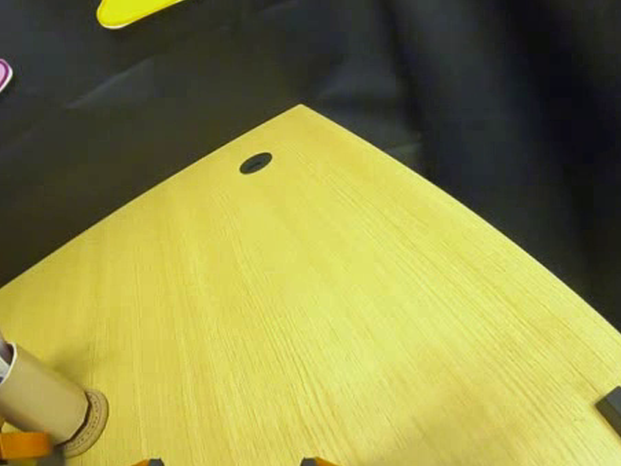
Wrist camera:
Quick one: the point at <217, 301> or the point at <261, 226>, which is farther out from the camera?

the point at <261, 226>

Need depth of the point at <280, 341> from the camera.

352 mm

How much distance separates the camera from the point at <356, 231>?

422 mm

